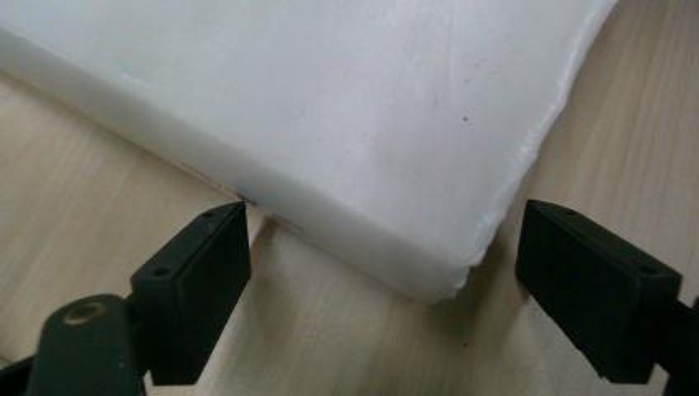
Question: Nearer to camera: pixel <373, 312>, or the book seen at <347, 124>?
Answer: The book seen at <347, 124>.

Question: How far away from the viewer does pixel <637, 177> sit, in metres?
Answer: About 0.112 m.

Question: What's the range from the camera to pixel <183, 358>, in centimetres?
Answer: About 6.3 cm.

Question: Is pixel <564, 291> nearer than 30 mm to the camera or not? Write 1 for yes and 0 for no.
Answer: 0

